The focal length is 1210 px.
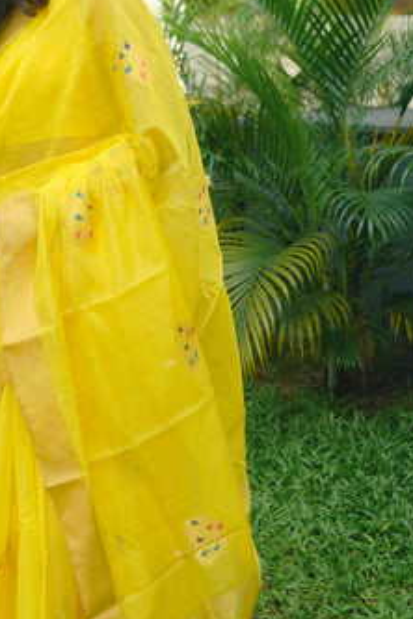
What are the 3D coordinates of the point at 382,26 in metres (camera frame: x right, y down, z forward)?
(0.67, -1.07, 4.51)

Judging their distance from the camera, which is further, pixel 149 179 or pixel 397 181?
pixel 397 181

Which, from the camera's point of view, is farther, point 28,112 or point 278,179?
point 278,179

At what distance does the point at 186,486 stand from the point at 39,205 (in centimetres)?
57

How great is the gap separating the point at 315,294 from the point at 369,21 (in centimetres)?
104

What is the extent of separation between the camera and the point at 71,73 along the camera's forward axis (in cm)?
210

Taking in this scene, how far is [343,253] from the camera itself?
458 cm

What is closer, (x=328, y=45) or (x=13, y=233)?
(x=13, y=233)

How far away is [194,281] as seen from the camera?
7.26 feet

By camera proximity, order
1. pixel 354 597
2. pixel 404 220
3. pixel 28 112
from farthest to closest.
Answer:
pixel 404 220, pixel 354 597, pixel 28 112

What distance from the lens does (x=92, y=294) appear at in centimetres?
215

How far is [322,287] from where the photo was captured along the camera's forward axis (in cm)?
456

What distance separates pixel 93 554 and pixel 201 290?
0.50 metres

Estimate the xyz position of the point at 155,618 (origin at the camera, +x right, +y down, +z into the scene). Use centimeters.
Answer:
(-9, 54, 222)

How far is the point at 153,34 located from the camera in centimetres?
213

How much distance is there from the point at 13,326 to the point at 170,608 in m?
0.58

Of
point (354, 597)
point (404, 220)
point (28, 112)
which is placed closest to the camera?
point (28, 112)

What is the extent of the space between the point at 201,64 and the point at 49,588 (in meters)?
3.18

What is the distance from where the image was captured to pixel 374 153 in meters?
4.39

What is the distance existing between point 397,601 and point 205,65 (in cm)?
251

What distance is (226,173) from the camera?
15.8 feet

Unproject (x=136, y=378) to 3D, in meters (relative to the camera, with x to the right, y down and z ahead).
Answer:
(-0.12, 0.12, 2.17)

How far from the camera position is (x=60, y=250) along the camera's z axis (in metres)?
2.14
